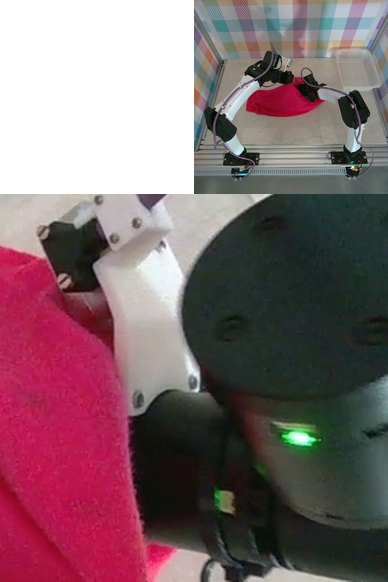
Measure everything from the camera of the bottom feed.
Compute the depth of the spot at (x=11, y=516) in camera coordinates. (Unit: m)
0.165m
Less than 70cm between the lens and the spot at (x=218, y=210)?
Yep
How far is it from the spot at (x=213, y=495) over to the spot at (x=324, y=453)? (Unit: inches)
2.8in
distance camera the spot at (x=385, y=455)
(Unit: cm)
11.7cm
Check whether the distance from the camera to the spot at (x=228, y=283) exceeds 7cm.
Yep
